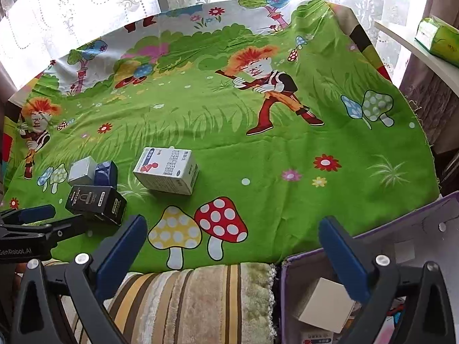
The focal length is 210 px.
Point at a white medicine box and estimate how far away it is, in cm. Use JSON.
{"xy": [166, 171], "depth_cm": 22.2}
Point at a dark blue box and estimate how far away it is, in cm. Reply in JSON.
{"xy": [105, 172], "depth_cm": 25.6}
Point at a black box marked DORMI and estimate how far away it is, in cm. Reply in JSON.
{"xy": [95, 203], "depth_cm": 20.6}
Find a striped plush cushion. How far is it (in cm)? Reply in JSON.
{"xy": [196, 309], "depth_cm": 12.2}
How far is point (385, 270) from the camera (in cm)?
5.4
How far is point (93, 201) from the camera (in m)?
0.208
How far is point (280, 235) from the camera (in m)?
0.199
